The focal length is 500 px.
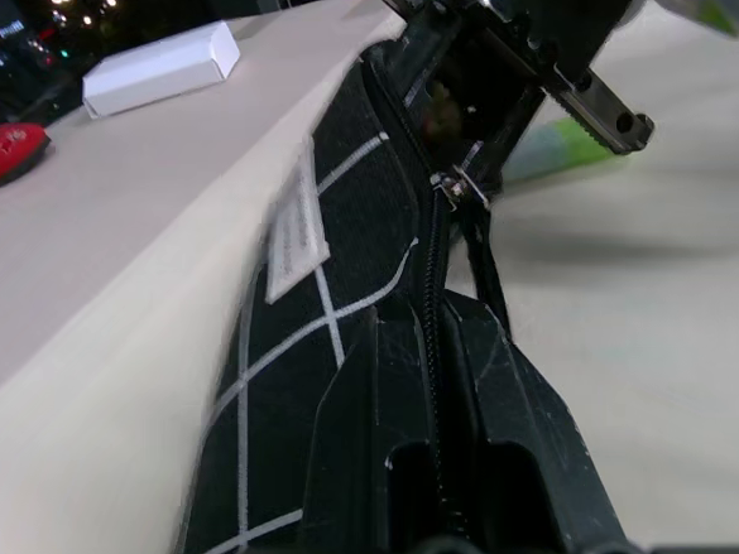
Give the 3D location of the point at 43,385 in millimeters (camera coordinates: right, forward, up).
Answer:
(-161, 250, -54)

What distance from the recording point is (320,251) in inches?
5.14

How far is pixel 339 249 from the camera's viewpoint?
12.7cm

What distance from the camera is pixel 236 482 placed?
11.8 centimetres

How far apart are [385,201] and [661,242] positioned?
0.132m

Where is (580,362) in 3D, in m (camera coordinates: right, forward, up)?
(0.071, 0.165, -0.029)

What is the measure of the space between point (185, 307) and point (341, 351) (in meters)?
0.176

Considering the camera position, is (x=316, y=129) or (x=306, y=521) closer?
(x=306, y=521)

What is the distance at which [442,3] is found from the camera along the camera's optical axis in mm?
129

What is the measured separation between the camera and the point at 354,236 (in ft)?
0.410

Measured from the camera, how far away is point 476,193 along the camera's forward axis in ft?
0.446

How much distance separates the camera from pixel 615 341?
16.7cm

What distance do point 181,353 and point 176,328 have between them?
2.1 cm

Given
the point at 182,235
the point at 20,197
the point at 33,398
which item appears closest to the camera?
the point at 33,398

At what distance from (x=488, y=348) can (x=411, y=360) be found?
1.2 centimetres

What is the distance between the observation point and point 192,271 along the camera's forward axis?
0.944 ft

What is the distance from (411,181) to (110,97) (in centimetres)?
59.1

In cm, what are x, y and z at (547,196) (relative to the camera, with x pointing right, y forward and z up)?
(8.5, 23.6, 3.8)

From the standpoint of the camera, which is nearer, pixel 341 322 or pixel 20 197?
pixel 341 322

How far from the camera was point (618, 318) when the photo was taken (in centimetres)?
17.3

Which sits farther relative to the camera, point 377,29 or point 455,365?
point 377,29

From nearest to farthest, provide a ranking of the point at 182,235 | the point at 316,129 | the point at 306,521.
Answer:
the point at 306,521 < the point at 316,129 < the point at 182,235

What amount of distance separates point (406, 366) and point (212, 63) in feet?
1.899
